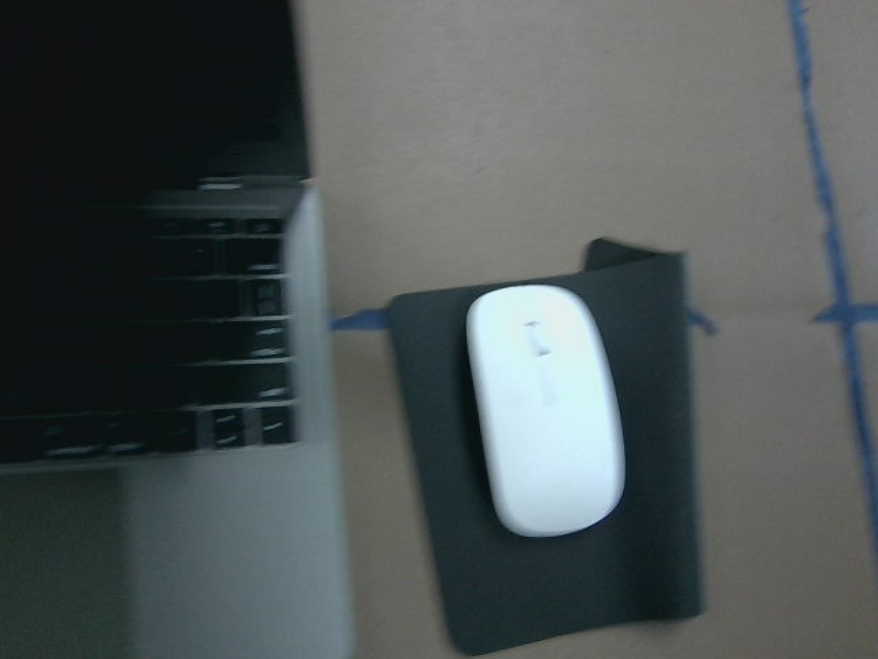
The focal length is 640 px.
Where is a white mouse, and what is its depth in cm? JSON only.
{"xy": [550, 422], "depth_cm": 27.9}
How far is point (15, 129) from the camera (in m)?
0.242
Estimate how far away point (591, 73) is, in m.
0.336
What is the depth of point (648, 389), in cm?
29.8
